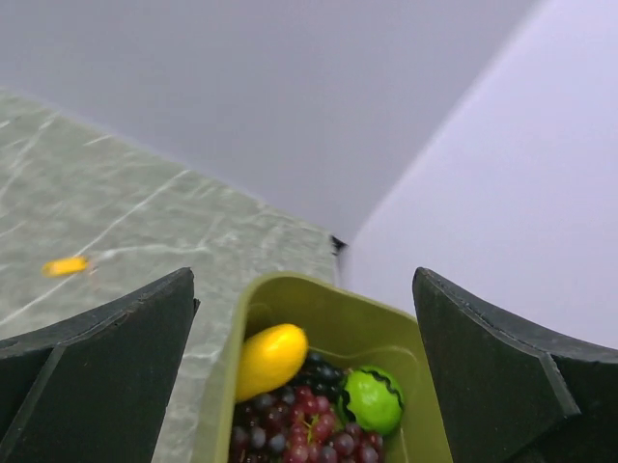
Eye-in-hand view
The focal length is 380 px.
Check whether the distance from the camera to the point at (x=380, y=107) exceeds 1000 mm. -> no
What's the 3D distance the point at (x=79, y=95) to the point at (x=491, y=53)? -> 715 mm
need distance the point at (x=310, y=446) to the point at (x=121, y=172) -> 526 mm
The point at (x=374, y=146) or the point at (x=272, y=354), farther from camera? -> the point at (x=374, y=146)
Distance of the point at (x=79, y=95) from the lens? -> 675 mm
